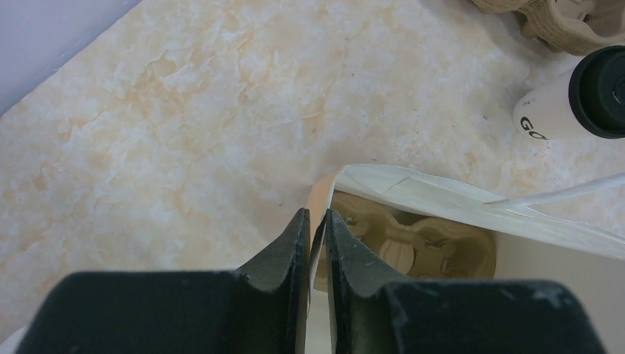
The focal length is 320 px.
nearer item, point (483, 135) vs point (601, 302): point (601, 302)
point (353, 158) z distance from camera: 40.3cm
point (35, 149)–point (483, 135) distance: 55.7cm
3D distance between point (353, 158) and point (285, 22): 19.2cm
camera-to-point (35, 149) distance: 37.8cm
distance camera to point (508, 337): 3.0cm
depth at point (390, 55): 40.8cm
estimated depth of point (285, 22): 40.1cm
